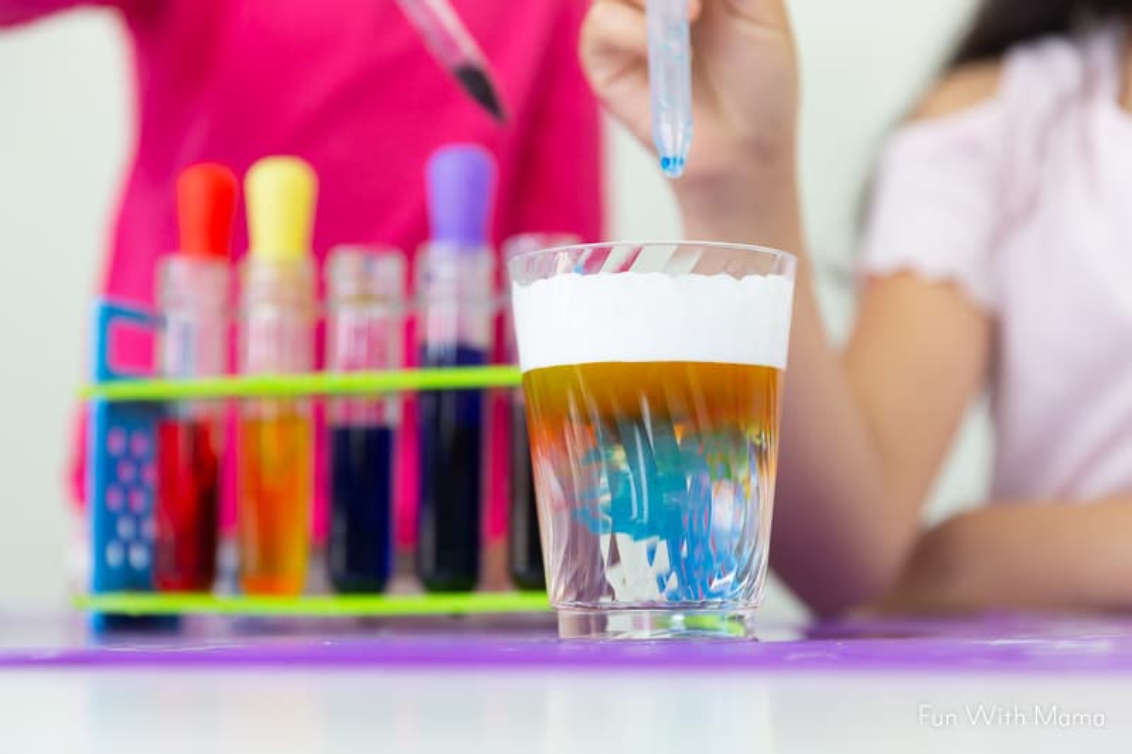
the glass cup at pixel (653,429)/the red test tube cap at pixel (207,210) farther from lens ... red test tube cap
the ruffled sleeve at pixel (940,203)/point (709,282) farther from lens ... ruffled sleeve at pixel (940,203)
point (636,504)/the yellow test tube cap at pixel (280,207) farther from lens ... yellow test tube cap at pixel (280,207)
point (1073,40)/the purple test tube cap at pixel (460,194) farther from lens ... point (1073,40)
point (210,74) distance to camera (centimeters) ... 78.2
